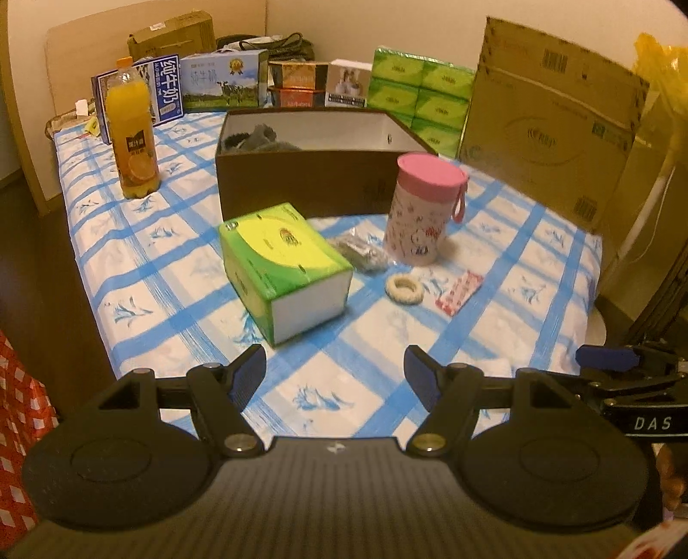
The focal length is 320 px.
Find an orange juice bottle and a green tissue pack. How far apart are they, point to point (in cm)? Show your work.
Orange juice bottle: at (127, 101), depth ≈ 41.4 cm
Green tissue pack: at (292, 282), depth ≈ 29.5 cm
Gap across the image ≈ 44.4 cm
Depth gap = 41.4 − 29.5 = 11.9 cm
Distance = √(gap across the image² + depth gap²) = √(44.4² + 11.9²) = 46.0 cm
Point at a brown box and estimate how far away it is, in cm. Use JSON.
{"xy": [187, 33], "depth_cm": 111.5}
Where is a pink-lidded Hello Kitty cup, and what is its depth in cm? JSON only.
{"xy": [431, 189], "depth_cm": 36.5}
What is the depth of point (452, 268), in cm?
45.1
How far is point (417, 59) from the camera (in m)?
0.650
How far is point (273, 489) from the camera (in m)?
0.047
